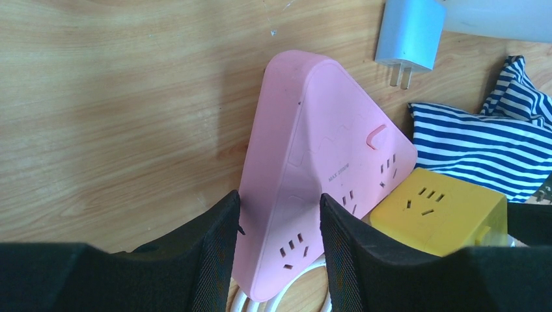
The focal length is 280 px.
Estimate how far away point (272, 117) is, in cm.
13.2
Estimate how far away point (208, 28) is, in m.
0.139
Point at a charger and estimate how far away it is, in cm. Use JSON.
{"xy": [413, 23], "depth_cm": 18.1}
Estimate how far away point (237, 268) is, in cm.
15.7
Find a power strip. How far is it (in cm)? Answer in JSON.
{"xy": [330, 147], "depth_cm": 14.2}
